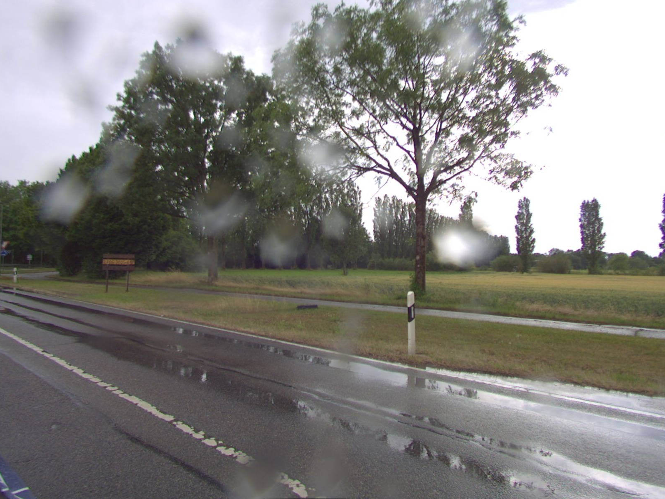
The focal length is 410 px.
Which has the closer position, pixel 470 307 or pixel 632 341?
pixel 632 341

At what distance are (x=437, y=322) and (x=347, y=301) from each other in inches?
273

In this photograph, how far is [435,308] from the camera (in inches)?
612

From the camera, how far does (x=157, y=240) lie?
31973 mm

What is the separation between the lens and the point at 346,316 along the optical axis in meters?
12.3

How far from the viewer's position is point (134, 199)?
27.1 metres

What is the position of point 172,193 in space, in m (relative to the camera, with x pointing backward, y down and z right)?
(-28.47, -3.81, -11.16)

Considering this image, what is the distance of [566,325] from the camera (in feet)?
38.7

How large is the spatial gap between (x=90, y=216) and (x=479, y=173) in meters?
26.5

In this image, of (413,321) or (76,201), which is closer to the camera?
(413,321)

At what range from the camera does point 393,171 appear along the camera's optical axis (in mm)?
18525

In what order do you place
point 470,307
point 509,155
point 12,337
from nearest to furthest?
point 12,337 → point 470,307 → point 509,155

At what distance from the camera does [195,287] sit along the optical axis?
24.4m

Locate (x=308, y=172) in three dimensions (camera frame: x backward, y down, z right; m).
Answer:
(-13.40, -2.41, -0.77)

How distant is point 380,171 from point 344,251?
157 feet

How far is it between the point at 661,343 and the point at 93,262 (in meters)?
34.4

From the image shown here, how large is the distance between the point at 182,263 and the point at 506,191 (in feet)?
193

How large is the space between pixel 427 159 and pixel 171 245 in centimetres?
5967

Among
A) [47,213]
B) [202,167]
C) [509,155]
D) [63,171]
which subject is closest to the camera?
[509,155]

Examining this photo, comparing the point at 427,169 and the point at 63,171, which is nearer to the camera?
the point at 427,169

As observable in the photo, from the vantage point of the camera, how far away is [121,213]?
29962mm

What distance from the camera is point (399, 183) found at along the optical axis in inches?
671

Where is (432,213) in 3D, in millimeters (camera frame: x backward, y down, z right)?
(-22246, -1857, 5316)
